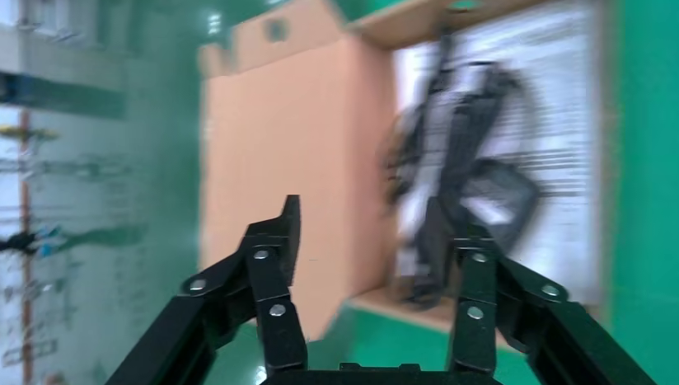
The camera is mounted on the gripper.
I'd like the distance from the camera to the point at 396,302.
Options: 106.4 centimetres | 56.0 centimetres | 29.5 centimetres
29.5 centimetres
Less than 10 centimetres from the camera: is that where the point at 543,149 is?
Options: Yes | No
No
Check if the point at 659,23 is closer to camera than the point at 324,150.
Options: No | Yes
Yes
How far does the point at 396,302 sit from the point at 263,77?
Options: 45.4 centimetres | 78.6 centimetres | 26.3 centimetres
26.3 centimetres
What distance is the point at 237,147 from the camera at?
Options: 172.7 centimetres | 41.1 centimetres | 84.3 centimetres | 353.9 centimetres
41.1 centimetres
does the point at 131,365 exceed 12 centimetres in distance from the camera
Options: No | Yes
No
